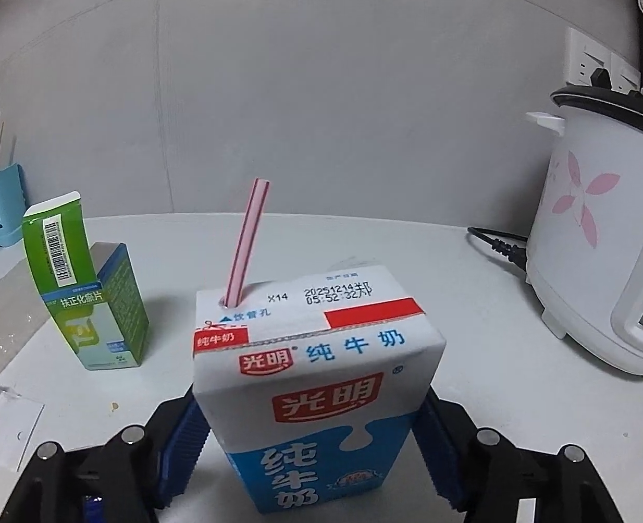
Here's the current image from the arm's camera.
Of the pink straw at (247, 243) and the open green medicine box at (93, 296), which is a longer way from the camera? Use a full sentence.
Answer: Of the pink straw at (247, 243) and the open green medicine box at (93, 296), the more remote from the camera is the open green medicine box.
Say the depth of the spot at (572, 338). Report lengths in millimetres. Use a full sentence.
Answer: Along the camera's viewing axis, the spot at (572, 338) is 226 millimetres out.
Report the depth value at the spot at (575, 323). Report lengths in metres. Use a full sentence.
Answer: From the lens, the spot at (575, 323) is about 0.199 metres away.
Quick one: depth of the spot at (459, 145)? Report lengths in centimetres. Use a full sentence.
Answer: Measured from the camera, the spot at (459, 145) is 34.9 centimetres away.
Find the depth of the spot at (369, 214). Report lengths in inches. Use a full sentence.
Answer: From the viewpoint of this photo, the spot at (369, 214) is 16.0 inches away.
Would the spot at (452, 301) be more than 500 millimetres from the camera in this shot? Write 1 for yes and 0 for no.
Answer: 0
